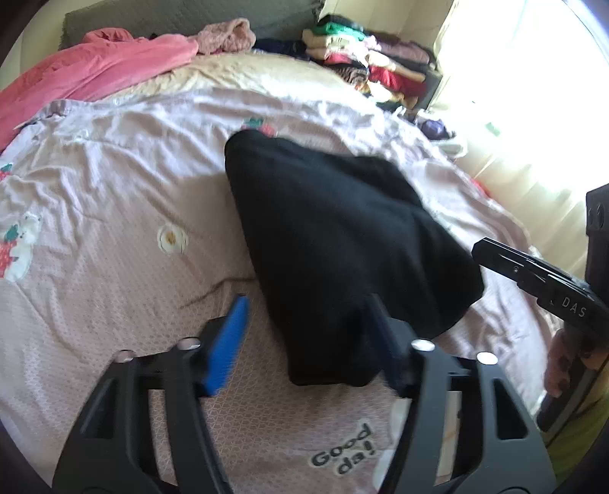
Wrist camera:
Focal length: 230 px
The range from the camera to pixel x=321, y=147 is 33.1 cm.
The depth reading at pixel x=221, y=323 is 8.8 cm.
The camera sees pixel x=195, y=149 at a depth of 26.3 cm.
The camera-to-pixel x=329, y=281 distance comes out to 12.6 cm.
